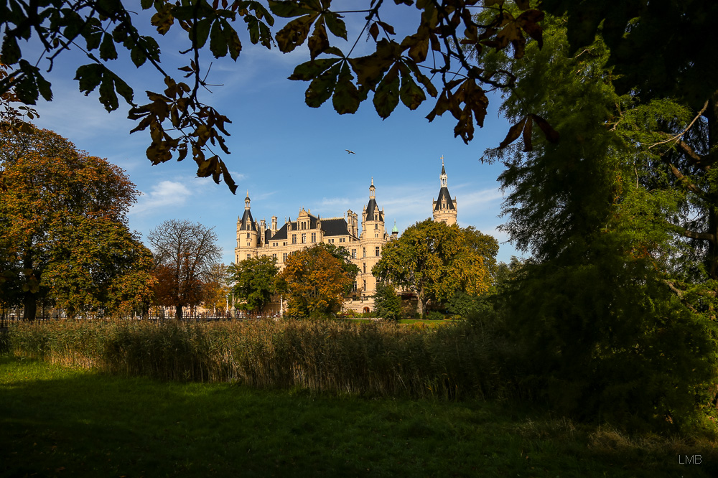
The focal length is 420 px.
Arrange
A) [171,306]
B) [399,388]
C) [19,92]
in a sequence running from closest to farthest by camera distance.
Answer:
[19,92]
[399,388]
[171,306]

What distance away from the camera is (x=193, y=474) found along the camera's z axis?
5.41 m

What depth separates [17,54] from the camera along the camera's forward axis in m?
2.44

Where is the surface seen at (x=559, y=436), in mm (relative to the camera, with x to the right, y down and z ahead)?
(3193, 3147, 6750)

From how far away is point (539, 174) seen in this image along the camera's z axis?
8.34 m

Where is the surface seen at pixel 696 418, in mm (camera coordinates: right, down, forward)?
(5312, 2828, 6672)

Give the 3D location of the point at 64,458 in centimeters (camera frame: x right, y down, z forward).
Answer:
(-363, 271, 523)

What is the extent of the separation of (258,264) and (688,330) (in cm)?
4888

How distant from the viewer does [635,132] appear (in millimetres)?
7395

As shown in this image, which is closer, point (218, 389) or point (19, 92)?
point (19, 92)

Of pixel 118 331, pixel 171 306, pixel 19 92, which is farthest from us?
pixel 171 306

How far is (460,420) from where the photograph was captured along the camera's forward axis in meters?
7.89

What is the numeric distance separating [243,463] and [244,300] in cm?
5389

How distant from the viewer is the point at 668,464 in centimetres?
577

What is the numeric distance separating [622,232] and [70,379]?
14.2 metres

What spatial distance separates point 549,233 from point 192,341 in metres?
9.86

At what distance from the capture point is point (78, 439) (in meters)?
6.09

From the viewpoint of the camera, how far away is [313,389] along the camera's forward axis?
10320mm

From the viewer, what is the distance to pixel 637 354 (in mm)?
7066

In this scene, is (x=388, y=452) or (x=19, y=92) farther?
(x=388, y=452)

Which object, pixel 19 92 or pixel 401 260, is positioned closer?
pixel 19 92

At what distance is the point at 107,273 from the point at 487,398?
20474 mm

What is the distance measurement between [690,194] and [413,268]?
40.4 m
